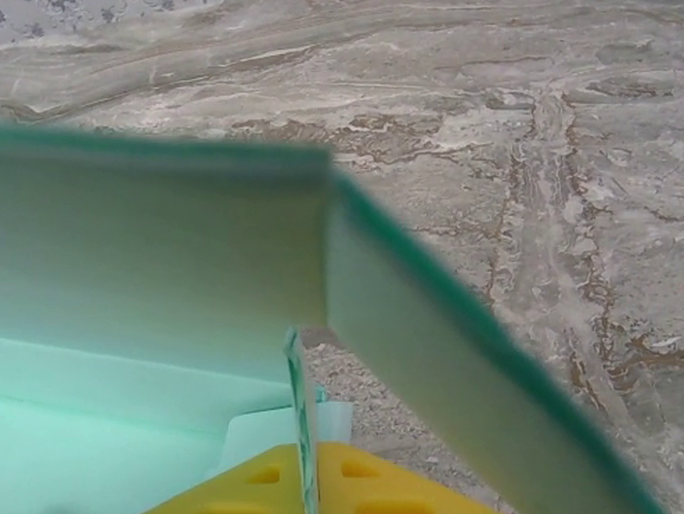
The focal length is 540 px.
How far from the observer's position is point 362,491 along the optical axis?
7.5 cm

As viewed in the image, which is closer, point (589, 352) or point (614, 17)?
point (589, 352)

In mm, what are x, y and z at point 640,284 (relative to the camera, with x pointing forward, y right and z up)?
(214, 115, -11)

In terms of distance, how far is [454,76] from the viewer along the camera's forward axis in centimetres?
32.7

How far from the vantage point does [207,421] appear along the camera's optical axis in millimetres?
174

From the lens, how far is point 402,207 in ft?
0.839

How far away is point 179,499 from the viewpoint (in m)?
0.072

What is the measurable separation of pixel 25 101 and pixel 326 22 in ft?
0.719

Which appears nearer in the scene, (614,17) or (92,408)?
(92,408)

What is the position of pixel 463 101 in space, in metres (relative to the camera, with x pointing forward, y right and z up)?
(0.309, 0.067, 0.086)

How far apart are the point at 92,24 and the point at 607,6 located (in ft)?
1.300

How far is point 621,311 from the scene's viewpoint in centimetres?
20.7

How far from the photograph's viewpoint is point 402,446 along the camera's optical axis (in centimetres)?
17.8

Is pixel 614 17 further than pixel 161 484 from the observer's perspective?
Yes

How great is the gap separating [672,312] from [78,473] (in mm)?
215

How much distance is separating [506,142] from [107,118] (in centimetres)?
24.1

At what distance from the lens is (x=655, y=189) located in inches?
9.78

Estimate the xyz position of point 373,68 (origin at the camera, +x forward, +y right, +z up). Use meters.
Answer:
(0.343, 0.019, 0.118)

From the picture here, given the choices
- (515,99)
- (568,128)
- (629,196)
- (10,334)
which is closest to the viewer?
(10,334)

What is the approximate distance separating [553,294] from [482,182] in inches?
2.78

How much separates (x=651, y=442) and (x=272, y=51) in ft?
1.038

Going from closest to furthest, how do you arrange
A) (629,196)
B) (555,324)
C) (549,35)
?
(555,324) → (629,196) → (549,35)

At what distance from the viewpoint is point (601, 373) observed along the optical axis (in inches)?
7.50
